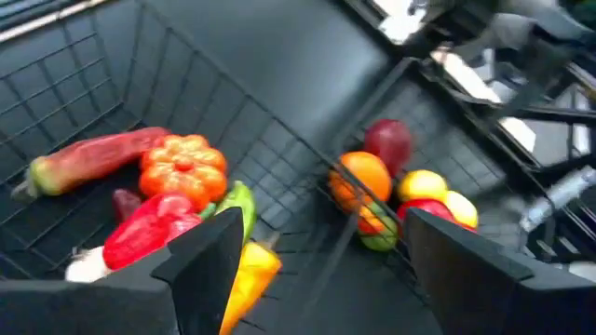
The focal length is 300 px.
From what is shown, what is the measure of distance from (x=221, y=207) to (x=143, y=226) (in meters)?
0.084

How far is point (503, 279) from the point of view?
6.2 cm

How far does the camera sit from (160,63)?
37.8 cm

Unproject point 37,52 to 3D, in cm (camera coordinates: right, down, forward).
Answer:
(-27.5, -12.3, 31.3)

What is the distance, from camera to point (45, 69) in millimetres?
310

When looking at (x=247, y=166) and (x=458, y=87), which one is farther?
(x=458, y=87)

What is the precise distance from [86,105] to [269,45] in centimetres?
26.3

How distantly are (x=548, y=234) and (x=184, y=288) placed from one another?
72.4 cm

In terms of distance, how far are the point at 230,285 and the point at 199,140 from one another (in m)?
0.229

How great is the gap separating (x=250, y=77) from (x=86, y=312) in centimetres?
41.4

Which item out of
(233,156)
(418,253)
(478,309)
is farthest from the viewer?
(233,156)

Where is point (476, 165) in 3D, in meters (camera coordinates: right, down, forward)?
(0.337, -0.010, 0.573)

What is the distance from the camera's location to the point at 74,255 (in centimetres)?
26.4

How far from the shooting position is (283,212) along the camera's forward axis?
36.7cm

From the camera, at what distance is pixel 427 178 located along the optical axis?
1.386ft

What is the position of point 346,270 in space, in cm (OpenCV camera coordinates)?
(5.8, 12.5, 37.6)

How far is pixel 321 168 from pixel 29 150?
1.031 ft

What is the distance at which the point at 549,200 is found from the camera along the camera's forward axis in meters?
0.551

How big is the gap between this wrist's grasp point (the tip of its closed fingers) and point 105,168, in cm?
24.6

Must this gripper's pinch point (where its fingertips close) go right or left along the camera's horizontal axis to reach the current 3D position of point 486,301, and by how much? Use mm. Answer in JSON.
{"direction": "right", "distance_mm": 31}

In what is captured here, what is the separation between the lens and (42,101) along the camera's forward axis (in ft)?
0.976

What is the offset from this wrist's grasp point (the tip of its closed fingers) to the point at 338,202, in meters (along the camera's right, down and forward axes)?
(0.040, 0.023, 0.283)

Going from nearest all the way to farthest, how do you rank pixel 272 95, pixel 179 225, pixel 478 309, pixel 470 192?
pixel 478 309 → pixel 179 225 → pixel 272 95 → pixel 470 192

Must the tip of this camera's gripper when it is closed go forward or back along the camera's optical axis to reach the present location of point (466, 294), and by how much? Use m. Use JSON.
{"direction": "back", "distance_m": 0.036}

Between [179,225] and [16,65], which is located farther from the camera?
[16,65]

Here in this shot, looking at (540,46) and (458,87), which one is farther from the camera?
(458,87)

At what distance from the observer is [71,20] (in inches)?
13.45
